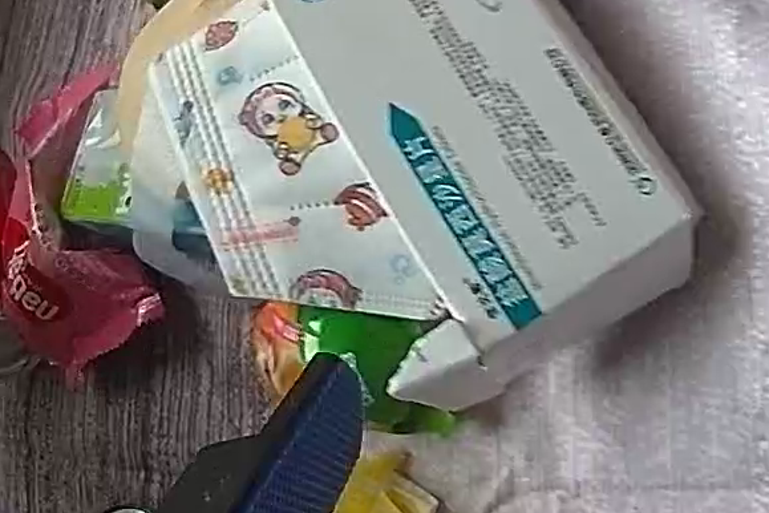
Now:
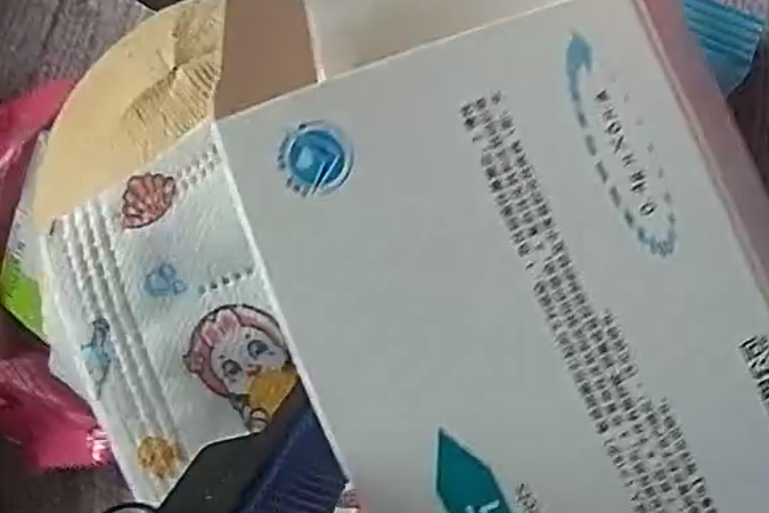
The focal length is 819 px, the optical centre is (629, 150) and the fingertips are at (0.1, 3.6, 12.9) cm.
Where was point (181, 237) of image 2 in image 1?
[241, 48]
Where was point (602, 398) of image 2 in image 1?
[472, 81]
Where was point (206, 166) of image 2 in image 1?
[256, 10]
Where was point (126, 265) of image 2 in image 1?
[206, 69]
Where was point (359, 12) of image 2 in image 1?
out of view
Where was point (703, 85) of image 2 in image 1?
out of view
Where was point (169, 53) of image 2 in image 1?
out of view
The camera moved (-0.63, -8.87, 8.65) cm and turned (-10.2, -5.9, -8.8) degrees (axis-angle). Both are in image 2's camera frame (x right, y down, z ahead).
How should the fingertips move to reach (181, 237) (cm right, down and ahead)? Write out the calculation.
Same point in image 1: (241, 48)
Lens distortion: too large to triangulate
Depth by eye ≈ 11.1 cm
Right of the camera ≈ -6.8 cm
Down from the camera ≈ 1.3 cm
From the fingertips = (right, down, depth) − fingertips = (-6.8, 1.3, 11.1) − (0.1, 3.6, 12.9) = (-6.9, -2.3, -1.8) cm
Between the fingers? no
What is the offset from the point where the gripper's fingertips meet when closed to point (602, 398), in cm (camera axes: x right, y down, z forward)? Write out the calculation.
Same point in image 1: (472, 81)
Lens distortion: small
Without the rotation = (472, 81) rotated by (10.2, 5.9, 8.8) degrees = (578, -85)
Parallax in y = -85 − 398 = -483 px
Pixels from centre = -85 − 150 = -235 px
Depth = (focal length × move down − pixels from centre × move ahead) / parallax = (819 × (-8.87) − (-235) × 8.65) / (-483) = (-7264.53 − (-2032.75)) / (-483) = -5231.78 / (-483) = 10.8 cm
Right of the camera = (x − centre x) × depth / focal length = (602 − 629) × 10.8 / 819 = -0.4 cm
Down from the camera = (y − centre y) × depth / focal length = (398 − 150) × 10.8 / 819 = 3.3 cm
From the fingertips = (right, down, depth) − fingertips = (-0.4, 3.3, 10.8) − (0.1, 3.6, 12.9) = (-0.5, -0.3, -2.1) cm
Between the fingers? yes
